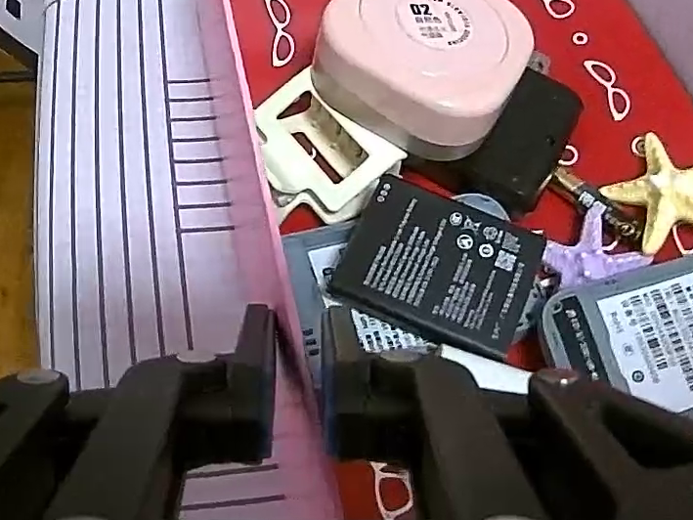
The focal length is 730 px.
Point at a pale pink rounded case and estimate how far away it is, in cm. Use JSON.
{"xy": [424, 56], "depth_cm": 24.8}
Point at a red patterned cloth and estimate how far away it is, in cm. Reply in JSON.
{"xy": [640, 60], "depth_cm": 30.3}
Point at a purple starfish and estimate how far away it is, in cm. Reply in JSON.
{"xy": [595, 261], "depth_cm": 24.4}
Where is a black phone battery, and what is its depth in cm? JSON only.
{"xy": [434, 266], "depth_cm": 23.8}
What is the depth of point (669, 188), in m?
0.252
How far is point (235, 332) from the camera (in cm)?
25.0
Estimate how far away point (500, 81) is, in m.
0.246
